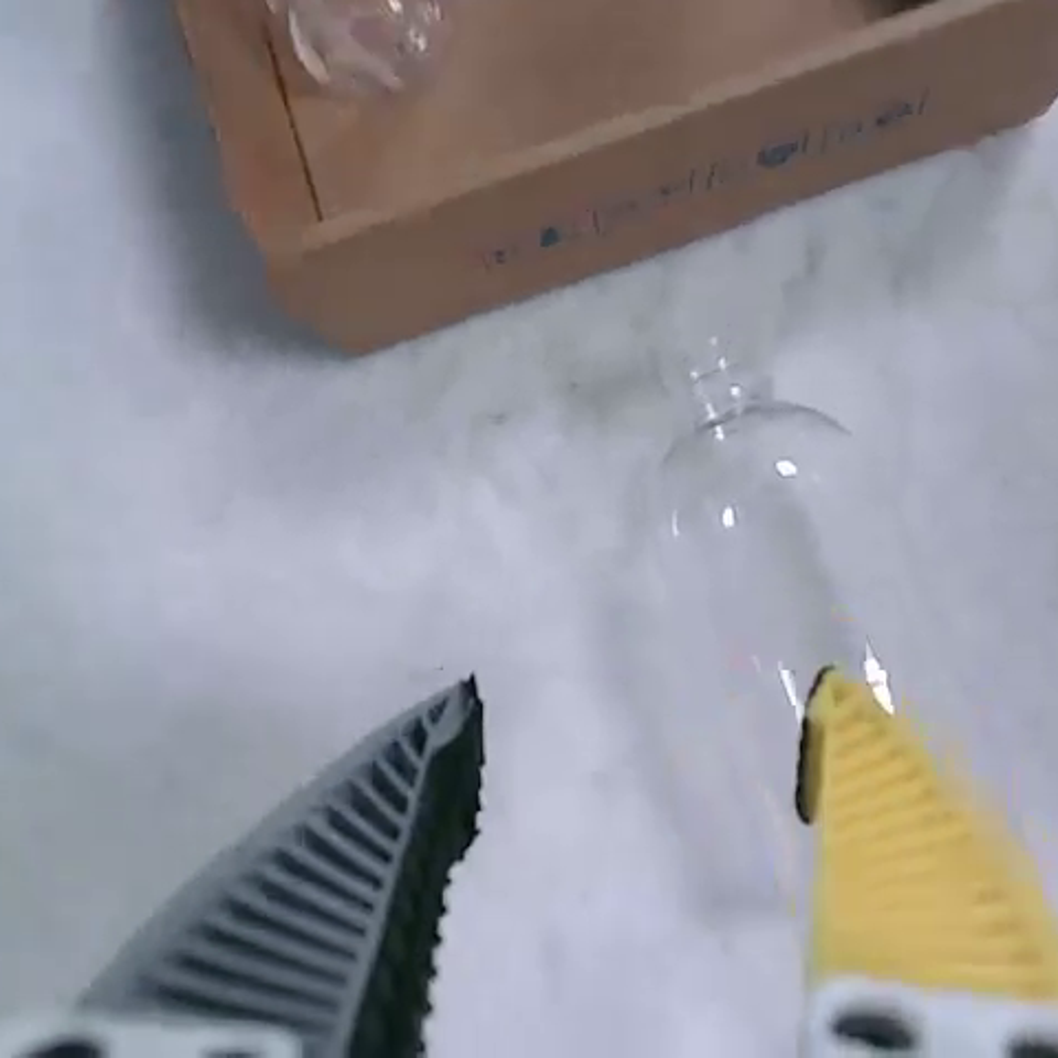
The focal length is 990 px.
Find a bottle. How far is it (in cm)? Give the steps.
Location: (360, 45)
Endpoints: (294, 47), (441, 47)
Span in the image = 441 − 294 = 147 px
Physical span ≈ 3.4 cm
Distance from the camera = focal length × physical span / span in the image = 990 × 3.4 / 147 = 22.9 cm
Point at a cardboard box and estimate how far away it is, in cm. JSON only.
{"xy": [585, 137], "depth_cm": 16.8}
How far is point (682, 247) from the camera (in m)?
0.227
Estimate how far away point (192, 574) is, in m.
0.223
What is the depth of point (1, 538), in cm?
22.9
